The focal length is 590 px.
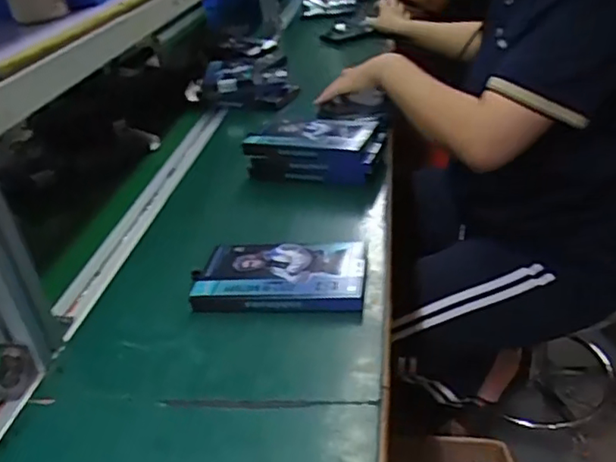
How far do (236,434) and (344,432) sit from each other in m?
0.080

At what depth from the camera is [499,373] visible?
1225 millimetres

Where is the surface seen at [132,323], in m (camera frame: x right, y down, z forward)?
(-0.169, 0.089, 0.568)

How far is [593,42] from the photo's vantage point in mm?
713

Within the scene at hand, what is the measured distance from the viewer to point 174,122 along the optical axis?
42.65 inches

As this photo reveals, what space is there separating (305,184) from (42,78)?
662 mm

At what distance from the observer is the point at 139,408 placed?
18.58 inches

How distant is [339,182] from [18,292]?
0.413 meters

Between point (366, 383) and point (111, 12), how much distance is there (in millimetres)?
589

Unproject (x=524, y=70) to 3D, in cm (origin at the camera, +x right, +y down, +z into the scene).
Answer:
(28.3, -21.0, 77.7)

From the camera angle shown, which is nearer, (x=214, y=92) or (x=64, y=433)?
(x=64, y=433)

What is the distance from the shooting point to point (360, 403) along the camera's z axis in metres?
0.450

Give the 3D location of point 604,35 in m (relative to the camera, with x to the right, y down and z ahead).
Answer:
(0.360, -0.238, 0.723)

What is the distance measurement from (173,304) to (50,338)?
0.115m

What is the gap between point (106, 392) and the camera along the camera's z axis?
0.493m

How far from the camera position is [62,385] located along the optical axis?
0.508 meters

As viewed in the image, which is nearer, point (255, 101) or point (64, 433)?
point (64, 433)

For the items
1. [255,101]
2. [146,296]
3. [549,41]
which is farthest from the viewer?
[255,101]

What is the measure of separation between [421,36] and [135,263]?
92.4cm

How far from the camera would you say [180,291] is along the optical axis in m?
0.592

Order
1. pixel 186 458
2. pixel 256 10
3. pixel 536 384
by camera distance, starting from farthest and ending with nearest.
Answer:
pixel 256 10, pixel 536 384, pixel 186 458

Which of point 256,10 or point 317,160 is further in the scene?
point 256,10

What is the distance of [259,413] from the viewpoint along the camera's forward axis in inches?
17.87
